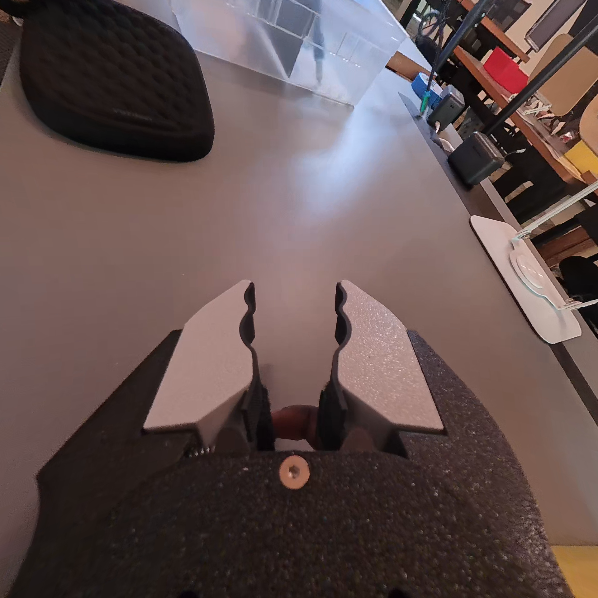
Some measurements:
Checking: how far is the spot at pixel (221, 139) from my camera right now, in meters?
I'd say 0.245 meters.
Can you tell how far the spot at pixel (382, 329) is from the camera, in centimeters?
9.4 centimeters.
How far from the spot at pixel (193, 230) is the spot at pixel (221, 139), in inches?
That's roughly 4.7 inches.
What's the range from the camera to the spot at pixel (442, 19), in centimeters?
The spot at pixel (442, 19) sits about 103.7 centimeters away.
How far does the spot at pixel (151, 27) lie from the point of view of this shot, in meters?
About 0.238 meters.
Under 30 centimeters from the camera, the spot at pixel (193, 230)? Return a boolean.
true
